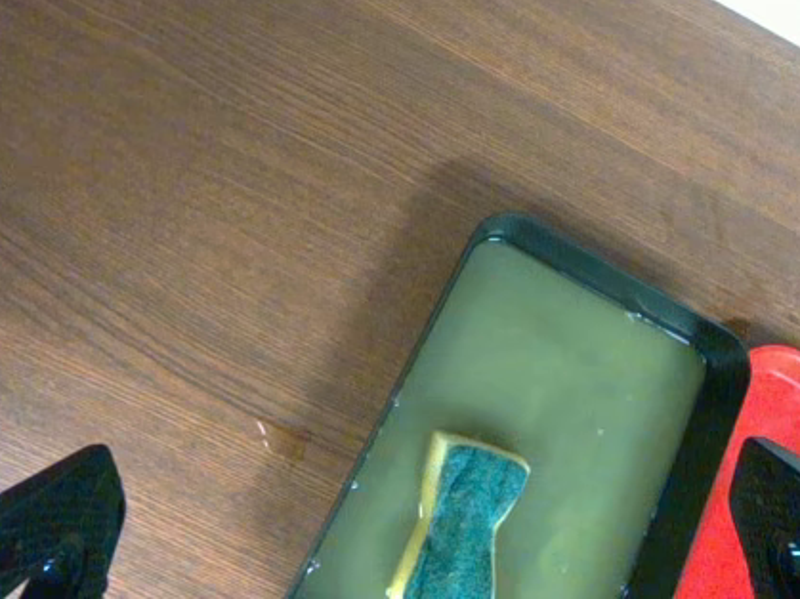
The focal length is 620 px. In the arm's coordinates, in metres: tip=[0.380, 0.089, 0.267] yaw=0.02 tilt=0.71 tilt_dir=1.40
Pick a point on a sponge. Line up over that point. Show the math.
Sponge: pixel (474, 481)
Going straight down, the gripper lands at: (351, 424)
Gap right in the picture ≈ 0.067 m
Gap up in the picture ≈ -0.029 m
Picture right, in the arm's axes = (cos(yaw), sin(yaw)) = (cos(0.02), sin(0.02)) = (1.000, 0.020)
Picture up, in the arm's axes = (-sin(yaw), cos(yaw)) = (-0.020, 1.000)
Move = gap right × picture right + gap up × picture up = 0.067 × (1.000, 0.020) + (-0.029) × (-0.020, 1.000) = (0.068, -0.028) m
New position = tip + move = (0.380, 0.089) + (0.068, -0.028) = (0.448, 0.061) m
Length of the move = √(0.068² + (-0.028)²) = 0.074 m
Lined up before the move (within 0.02 m)? 0.074 ≥ 0.02, so no
